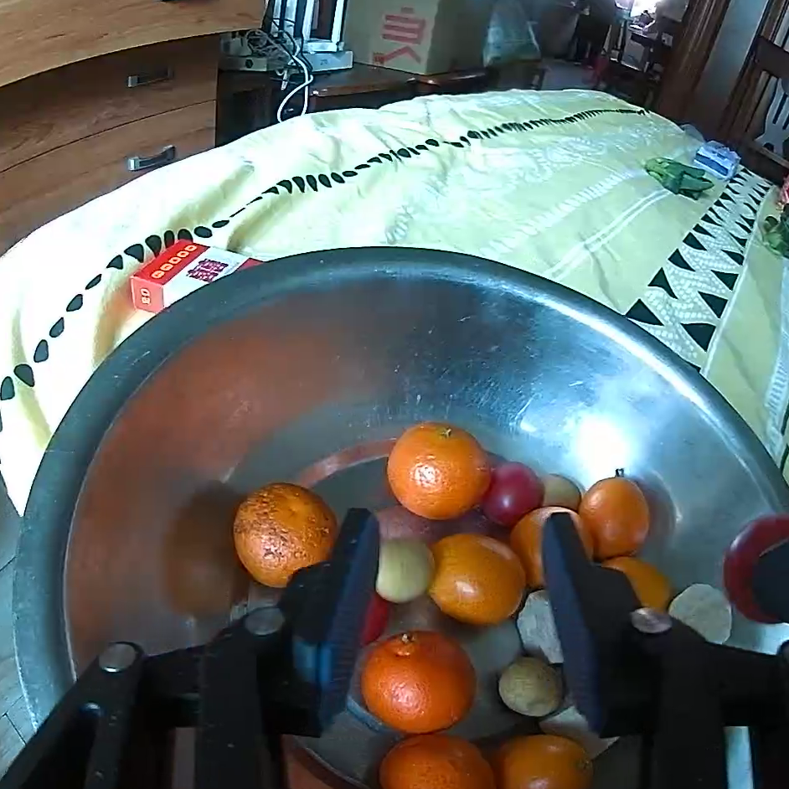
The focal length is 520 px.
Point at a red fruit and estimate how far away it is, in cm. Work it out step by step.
Position in the image: (516, 488)
Edge pixels: (502, 524), (525, 466)
Span in pixels = sqrt((525 - 502)^2 + (524 - 466)^2) = 62 px
True span ≈ 2.9 cm
Depth = focal length * true span / span in pixels = 520 * 2.9 / 62 = 24.3 cm
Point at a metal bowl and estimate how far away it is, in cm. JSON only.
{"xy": [292, 368], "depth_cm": 20.6}
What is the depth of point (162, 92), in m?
0.765
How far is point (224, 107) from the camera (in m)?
1.016
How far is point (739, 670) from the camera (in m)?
0.067
